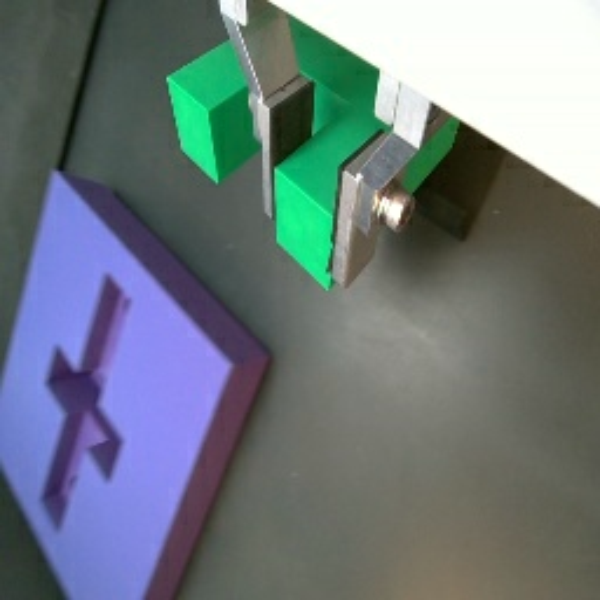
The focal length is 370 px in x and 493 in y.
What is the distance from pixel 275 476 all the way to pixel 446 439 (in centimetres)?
12.8

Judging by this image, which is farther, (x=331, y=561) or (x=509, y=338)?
(x=331, y=561)

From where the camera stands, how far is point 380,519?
0.246 m

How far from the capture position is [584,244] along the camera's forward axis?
0.196 metres

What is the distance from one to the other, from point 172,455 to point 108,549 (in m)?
0.097

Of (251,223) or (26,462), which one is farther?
(26,462)

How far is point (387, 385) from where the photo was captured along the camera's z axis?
0.802 ft

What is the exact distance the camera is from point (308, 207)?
142 millimetres

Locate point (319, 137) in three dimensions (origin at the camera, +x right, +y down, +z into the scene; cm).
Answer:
(1.2, -5.4, 15.8)

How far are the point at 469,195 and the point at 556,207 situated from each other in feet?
0.147

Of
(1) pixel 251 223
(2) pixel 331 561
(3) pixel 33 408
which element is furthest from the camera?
(3) pixel 33 408

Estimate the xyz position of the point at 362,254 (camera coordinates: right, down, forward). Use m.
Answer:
(0.026, -0.014, 0.140)

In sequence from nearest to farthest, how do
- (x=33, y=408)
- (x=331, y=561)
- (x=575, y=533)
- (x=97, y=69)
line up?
(x=575, y=533) → (x=331, y=561) → (x=33, y=408) → (x=97, y=69)

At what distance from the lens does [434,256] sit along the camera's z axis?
0.760ft

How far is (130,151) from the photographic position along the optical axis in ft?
1.181

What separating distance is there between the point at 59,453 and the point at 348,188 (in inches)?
13.41

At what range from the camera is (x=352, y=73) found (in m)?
0.183

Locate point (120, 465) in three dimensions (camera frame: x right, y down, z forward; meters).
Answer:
(-0.135, 0.096, 0.286)

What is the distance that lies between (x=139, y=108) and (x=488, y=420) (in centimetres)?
35.7

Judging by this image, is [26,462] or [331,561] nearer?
[331,561]

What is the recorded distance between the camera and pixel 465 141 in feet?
0.713

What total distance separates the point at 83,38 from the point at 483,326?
16.75 inches

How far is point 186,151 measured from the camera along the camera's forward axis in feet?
0.648
